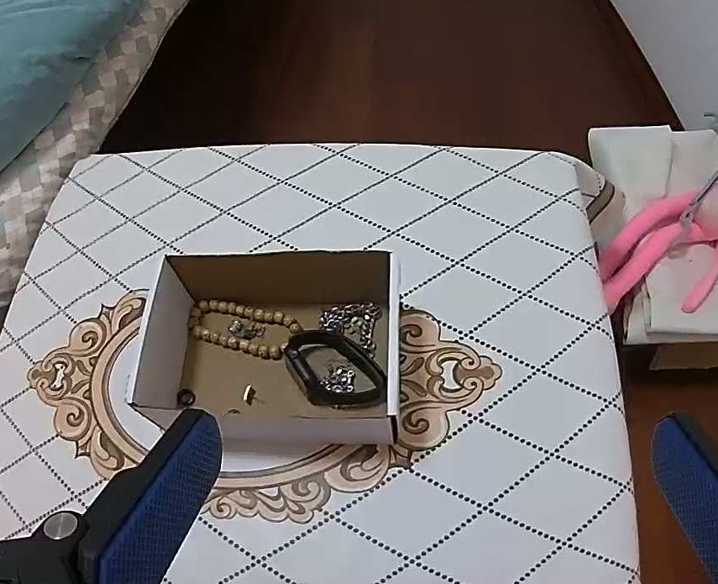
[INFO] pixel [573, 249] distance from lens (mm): 424
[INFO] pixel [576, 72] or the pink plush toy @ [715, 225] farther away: pixel [576, 72]
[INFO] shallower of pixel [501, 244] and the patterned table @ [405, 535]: patterned table @ [405, 535]
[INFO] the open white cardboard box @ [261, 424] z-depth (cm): 32
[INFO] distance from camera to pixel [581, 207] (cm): 45
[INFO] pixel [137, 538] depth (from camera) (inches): 3
